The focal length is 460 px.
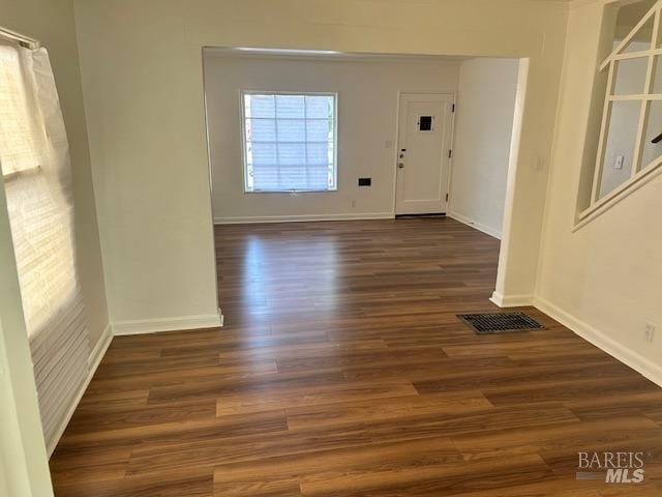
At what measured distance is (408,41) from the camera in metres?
3.49

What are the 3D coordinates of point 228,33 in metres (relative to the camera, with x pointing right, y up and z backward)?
(-0.72, 1.49, -3.22)

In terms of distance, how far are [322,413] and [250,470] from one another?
0.55 metres

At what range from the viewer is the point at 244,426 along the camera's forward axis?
2.49 m

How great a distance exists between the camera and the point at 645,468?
2.20 m

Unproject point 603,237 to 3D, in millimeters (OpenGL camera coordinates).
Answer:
(1990, 79, -3377)

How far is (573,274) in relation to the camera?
12.2 feet

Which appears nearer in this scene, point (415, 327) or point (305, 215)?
point (415, 327)

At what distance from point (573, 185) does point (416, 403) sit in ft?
7.33

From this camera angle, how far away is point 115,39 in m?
3.11

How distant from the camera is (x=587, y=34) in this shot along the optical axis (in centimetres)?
348

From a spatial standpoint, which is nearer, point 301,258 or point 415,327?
point 415,327

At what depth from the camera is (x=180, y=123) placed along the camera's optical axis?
3.32 m

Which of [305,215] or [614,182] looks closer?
[614,182]

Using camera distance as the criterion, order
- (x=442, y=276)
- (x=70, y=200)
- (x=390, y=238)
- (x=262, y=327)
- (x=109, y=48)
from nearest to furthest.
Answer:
(x=70, y=200) → (x=109, y=48) → (x=262, y=327) → (x=442, y=276) → (x=390, y=238)

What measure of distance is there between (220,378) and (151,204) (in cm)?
139

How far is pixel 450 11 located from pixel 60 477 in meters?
3.80

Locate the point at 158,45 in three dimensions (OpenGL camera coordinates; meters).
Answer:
(-1.18, 1.39, -3.16)

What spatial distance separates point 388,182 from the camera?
8.01 m

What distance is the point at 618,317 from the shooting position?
325 centimetres

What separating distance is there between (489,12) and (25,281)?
3552 mm

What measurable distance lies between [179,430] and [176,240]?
5.00ft

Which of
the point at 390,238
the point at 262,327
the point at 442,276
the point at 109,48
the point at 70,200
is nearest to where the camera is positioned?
the point at 70,200
